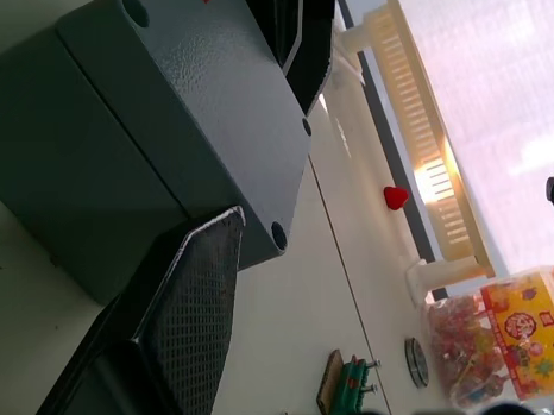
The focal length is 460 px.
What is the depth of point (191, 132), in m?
0.096
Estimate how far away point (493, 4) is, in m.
0.689
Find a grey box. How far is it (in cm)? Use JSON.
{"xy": [145, 114], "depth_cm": 9.3}
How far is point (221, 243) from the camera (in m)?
0.088
